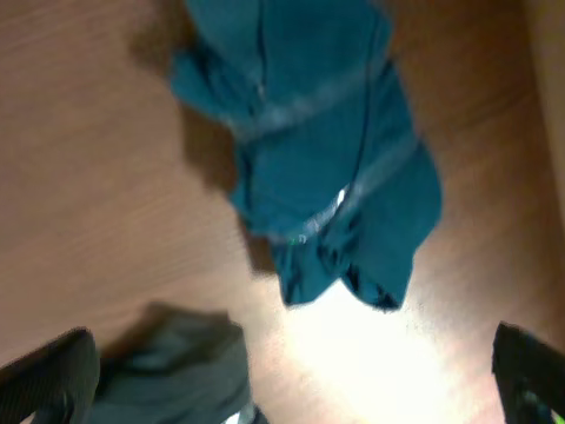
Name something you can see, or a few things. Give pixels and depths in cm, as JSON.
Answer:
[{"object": "teal garment", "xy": [312, 165], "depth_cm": 23.1}]

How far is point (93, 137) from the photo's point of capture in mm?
241

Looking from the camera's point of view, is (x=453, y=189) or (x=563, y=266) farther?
(x=563, y=266)

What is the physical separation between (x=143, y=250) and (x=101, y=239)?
0.027 metres

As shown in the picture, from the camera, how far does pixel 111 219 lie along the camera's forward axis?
0.832ft

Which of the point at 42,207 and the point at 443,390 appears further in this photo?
the point at 443,390

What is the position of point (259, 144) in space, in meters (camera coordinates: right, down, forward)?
(-0.013, -0.040, 0.225)

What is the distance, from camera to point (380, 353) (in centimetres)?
35.3

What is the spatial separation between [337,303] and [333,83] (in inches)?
7.19

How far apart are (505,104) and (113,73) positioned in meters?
0.325

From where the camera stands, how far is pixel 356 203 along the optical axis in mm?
243

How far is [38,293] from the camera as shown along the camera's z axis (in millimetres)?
248

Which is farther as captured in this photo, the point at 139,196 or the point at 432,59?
the point at 432,59

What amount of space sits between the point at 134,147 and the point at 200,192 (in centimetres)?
5.2

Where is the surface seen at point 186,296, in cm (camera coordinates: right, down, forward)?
(-7.1, 6.2, 28.1)

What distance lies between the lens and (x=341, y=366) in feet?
1.120

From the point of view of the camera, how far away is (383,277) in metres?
0.245

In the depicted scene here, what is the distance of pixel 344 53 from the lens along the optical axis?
23.3 centimetres
